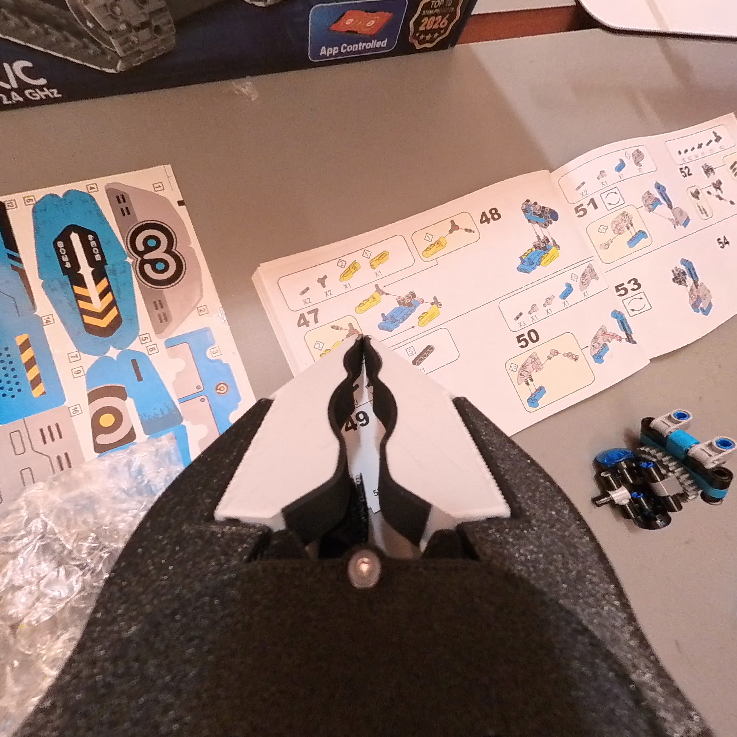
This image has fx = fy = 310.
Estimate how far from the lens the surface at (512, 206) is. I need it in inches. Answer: roughly 6.7 in
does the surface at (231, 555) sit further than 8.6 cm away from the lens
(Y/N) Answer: N
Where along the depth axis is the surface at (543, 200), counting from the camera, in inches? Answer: roughly 7.0 in
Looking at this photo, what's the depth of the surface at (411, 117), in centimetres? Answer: roughly 18.2 cm
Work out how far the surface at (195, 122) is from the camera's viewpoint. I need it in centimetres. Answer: roughly 15.9 cm
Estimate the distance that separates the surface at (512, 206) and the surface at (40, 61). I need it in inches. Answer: roughly 8.9 in
